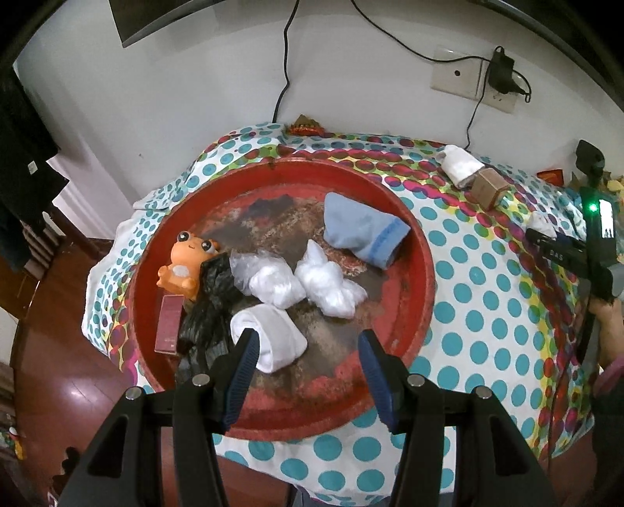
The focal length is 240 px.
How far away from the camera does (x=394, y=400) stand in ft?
0.220

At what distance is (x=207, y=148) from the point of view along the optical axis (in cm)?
38.7

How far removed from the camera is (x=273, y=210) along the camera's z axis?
0.994 feet

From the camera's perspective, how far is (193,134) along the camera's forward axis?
45.5 centimetres

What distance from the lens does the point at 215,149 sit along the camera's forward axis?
1.217 feet

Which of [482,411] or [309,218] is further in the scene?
[309,218]

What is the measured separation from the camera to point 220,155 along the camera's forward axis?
361 millimetres

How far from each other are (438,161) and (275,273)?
0.330m

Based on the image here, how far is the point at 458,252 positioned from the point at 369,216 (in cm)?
12.5

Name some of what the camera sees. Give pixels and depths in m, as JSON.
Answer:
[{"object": "dark red box", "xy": [169, 324], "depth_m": 0.201}, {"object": "rolled white sock", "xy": [273, 337], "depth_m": 0.177}, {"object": "orange toy", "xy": [181, 265], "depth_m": 0.224}, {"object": "blue sock", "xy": [365, 230], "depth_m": 0.225}, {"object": "black bag", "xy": [213, 308], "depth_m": 0.211}, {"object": "round red tray", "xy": [423, 250], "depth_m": 0.206}]

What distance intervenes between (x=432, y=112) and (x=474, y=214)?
0.206 m

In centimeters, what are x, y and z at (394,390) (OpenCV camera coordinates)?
(2.9, 4.1, 7.0)

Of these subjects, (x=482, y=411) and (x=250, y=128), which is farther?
(x=250, y=128)

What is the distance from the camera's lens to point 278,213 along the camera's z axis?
299 millimetres

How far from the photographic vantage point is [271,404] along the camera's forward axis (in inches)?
7.25

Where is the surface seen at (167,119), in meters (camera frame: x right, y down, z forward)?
(-0.337, -0.359, 0.415)

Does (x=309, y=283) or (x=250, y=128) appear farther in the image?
(x=250, y=128)

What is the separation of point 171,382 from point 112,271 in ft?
1.453
